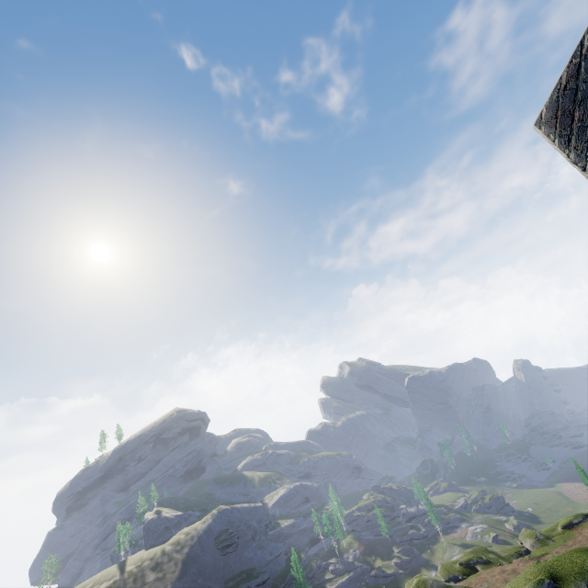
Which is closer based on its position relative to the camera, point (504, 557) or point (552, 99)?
point (552, 99)

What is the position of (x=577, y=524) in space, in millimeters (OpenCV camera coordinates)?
(47751, 38774, 49531)

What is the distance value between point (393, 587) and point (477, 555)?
50.2 m

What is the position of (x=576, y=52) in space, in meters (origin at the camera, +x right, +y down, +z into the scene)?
(3.19, -2.72, 3.32)

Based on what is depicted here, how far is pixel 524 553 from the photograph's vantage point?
4688 cm

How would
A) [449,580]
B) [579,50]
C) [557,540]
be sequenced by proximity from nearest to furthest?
1. [579,50]
2. [449,580]
3. [557,540]

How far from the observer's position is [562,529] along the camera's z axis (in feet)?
162

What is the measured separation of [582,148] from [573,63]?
0.95 m

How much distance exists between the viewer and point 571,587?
23750 mm

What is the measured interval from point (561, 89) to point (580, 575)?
3832 cm

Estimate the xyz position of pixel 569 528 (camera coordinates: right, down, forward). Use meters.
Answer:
(46.04, 39.27, 49.19)

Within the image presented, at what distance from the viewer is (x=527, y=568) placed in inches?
1043

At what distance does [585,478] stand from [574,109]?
115262 millimetres

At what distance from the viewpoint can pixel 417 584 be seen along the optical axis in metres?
30.9

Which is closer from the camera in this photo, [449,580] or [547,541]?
[449,580]

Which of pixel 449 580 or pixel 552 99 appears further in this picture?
pixel 449 580

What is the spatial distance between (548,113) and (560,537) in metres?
72.9

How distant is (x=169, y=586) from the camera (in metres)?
74.6

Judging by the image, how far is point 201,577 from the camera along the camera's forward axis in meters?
79.5

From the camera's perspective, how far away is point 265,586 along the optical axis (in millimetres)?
78875

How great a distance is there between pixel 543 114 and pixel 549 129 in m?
0.21

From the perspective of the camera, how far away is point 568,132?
3471 millimetres

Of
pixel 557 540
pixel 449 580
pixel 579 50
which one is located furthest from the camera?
pixel 557 540
